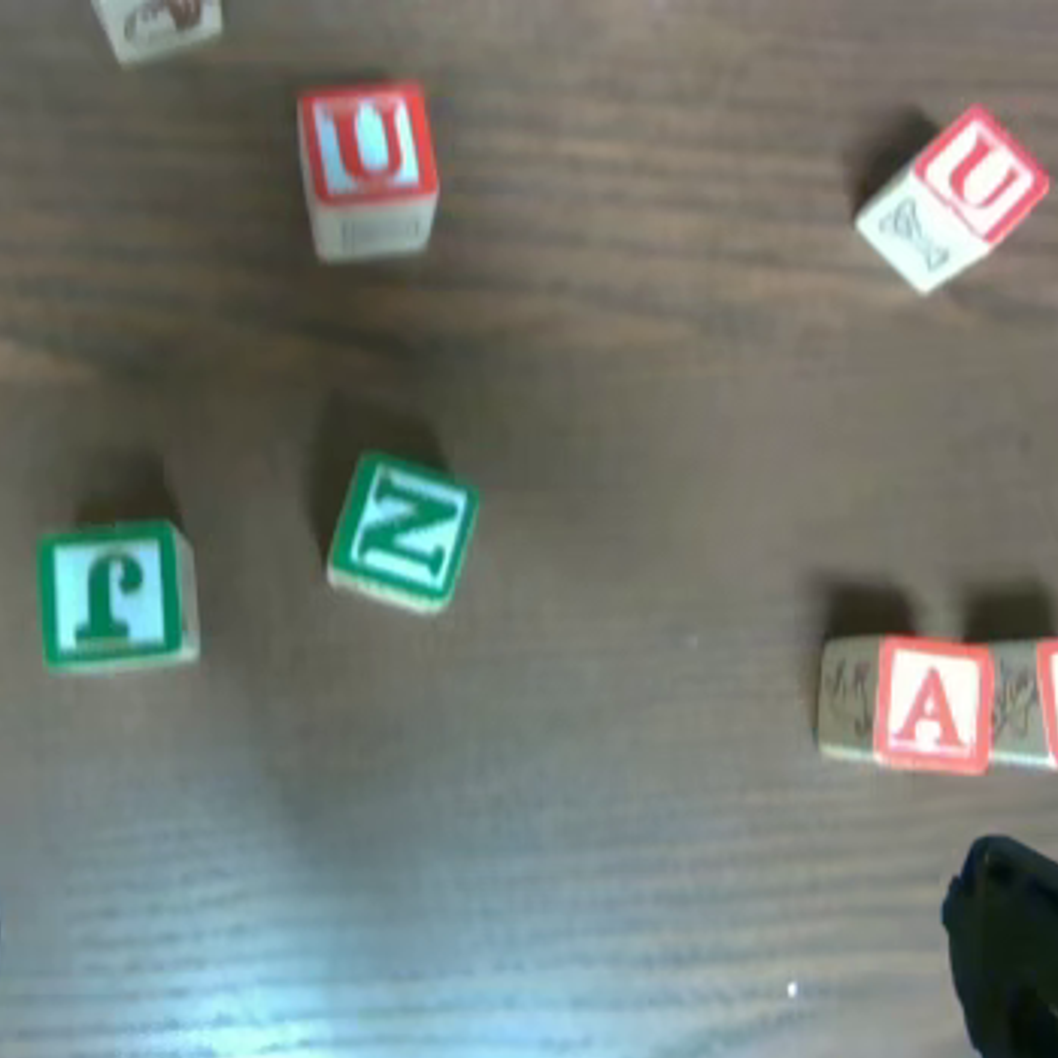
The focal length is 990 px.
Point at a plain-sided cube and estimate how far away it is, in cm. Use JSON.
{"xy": [113, 571], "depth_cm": 21.7}
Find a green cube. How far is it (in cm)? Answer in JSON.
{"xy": [404, 532], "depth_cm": 22.6}
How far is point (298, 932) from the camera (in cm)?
24.1
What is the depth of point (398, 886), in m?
0.245
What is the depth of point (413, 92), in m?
0.241
